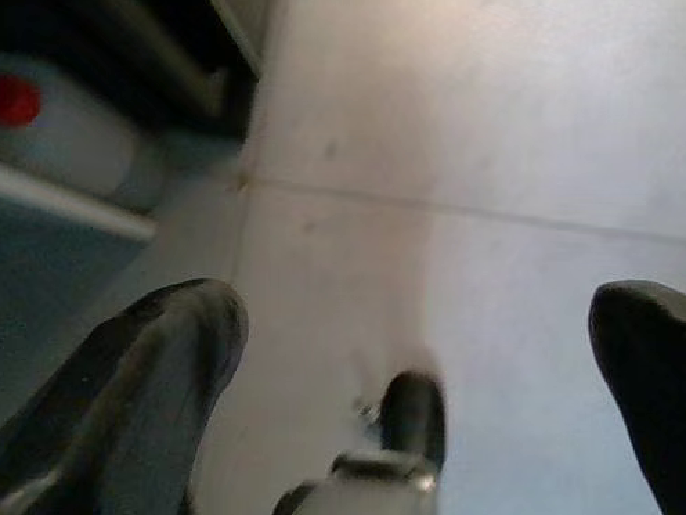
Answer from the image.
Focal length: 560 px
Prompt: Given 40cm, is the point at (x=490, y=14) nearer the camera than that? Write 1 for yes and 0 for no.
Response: 0

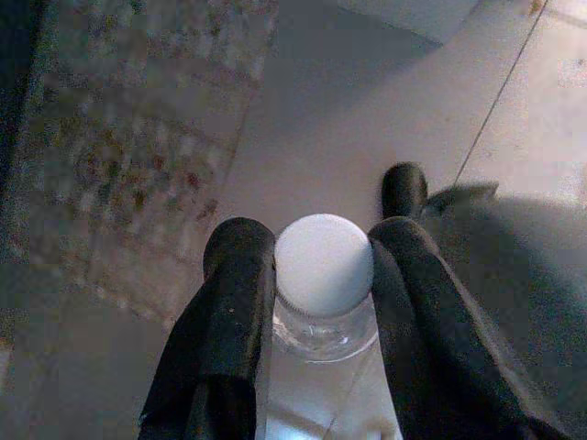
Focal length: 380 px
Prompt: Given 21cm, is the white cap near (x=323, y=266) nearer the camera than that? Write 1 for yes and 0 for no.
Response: 1

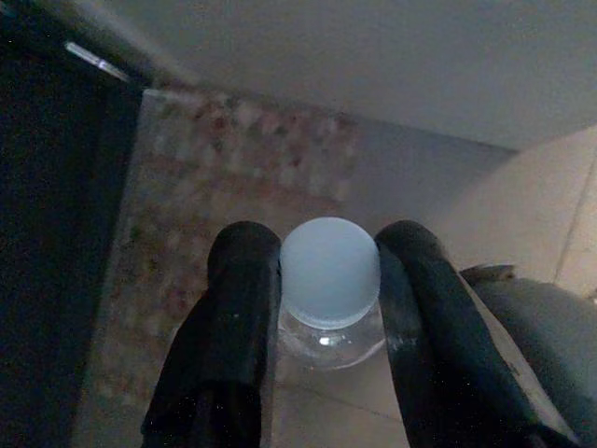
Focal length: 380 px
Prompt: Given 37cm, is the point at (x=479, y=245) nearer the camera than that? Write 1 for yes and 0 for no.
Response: 0

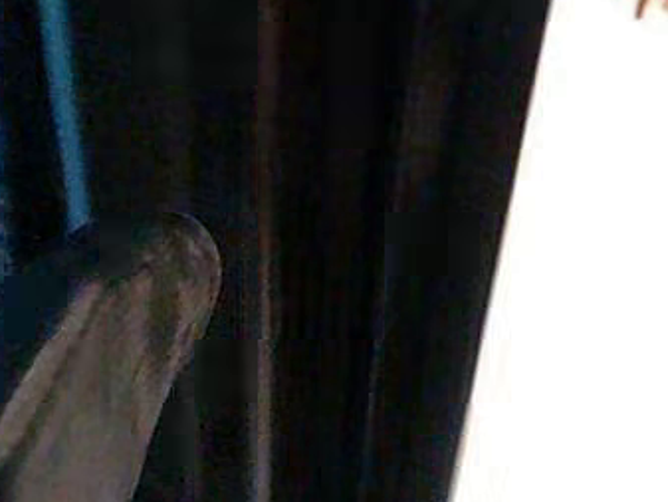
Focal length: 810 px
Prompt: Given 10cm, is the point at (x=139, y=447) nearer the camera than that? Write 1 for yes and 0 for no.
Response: 1

